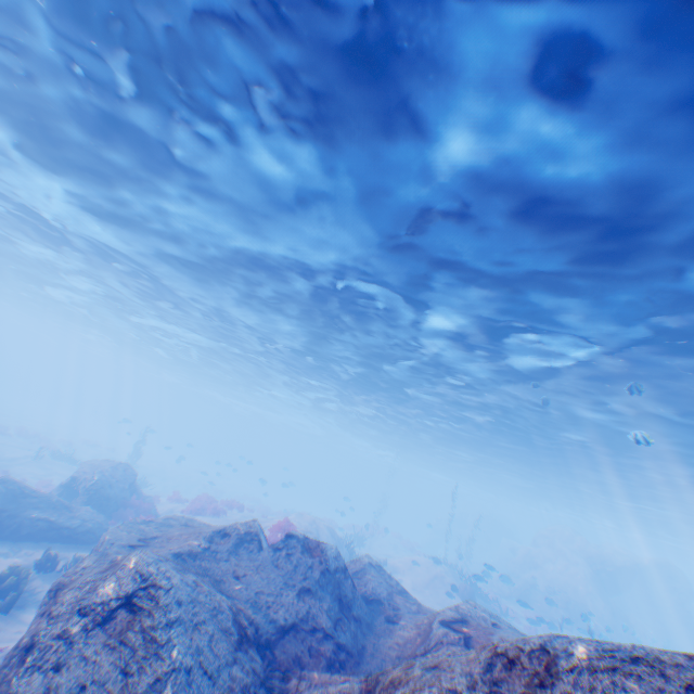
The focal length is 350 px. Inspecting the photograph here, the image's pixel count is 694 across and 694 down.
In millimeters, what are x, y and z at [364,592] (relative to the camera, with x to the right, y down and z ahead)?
(466, 6398, 9039)

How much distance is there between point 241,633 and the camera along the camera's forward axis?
5293mm

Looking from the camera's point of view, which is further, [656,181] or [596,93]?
[656,181]

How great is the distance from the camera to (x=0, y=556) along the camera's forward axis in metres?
11.3

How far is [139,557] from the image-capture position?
19.1ft

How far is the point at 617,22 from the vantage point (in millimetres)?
4949

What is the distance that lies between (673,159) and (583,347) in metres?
7.35

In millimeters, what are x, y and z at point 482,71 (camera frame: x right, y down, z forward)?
(2339, -4781, 6012)

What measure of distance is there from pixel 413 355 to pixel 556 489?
30250 mm

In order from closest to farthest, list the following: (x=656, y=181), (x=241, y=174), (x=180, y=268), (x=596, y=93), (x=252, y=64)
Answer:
(x=596, y=93), (x=656, y=181), (x=252, y=64), (x=241, y=174), (x=180, y=268)

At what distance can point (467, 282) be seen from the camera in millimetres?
11227

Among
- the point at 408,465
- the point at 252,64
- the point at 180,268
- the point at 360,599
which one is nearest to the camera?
the point at 252,64

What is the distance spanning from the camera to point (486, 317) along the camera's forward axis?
1262 centimetres

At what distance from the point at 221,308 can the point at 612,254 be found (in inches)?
759

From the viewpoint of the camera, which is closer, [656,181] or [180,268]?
[656,181]

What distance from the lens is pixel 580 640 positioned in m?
3.16

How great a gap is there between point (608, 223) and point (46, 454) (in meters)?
37.7

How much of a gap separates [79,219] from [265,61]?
49.3 feet

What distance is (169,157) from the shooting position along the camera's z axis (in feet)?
35.2

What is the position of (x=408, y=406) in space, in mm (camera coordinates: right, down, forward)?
(4775, 4606, 27047)

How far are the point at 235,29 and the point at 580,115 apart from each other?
666 centimetres

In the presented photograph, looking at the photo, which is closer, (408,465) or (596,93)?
(596,93)

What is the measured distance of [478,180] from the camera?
7883 millimetres
